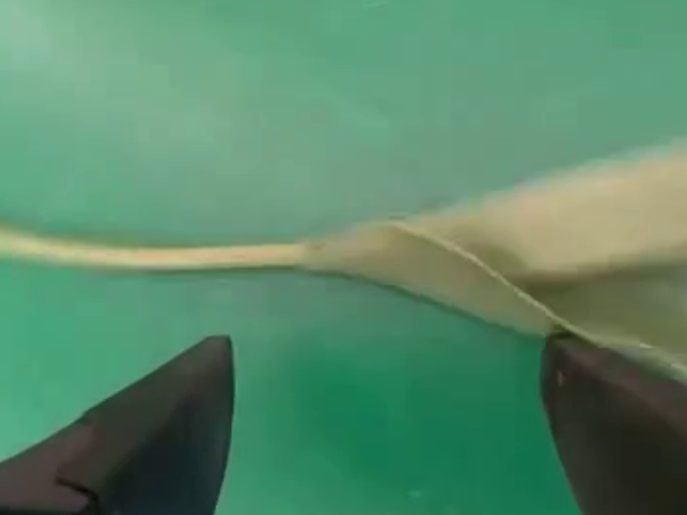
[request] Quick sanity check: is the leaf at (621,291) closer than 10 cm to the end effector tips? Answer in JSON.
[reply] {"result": true}
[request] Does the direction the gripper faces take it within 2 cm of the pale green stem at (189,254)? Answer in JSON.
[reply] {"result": false}
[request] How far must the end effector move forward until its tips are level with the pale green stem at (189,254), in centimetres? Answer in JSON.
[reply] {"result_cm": 3.0}
